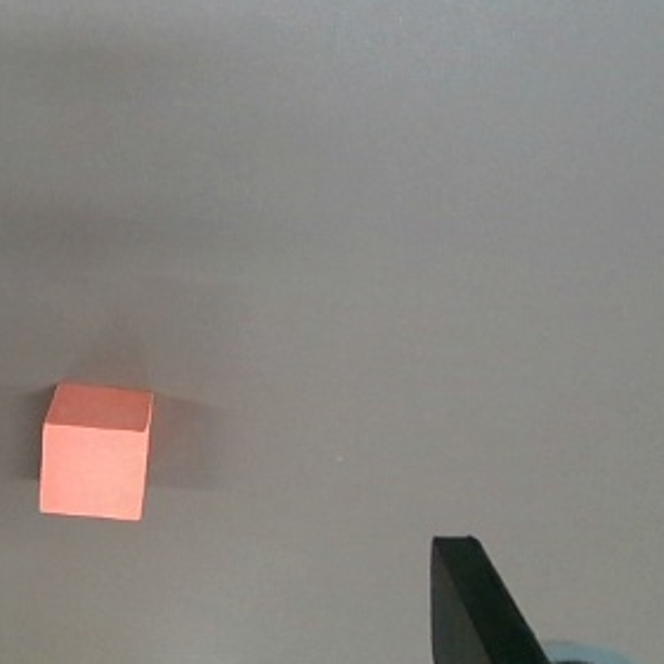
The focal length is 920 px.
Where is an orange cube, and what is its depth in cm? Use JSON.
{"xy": [95, 454], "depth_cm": 54.5}
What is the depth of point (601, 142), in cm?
55.7
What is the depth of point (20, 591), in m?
0.637
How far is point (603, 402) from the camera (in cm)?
60.1
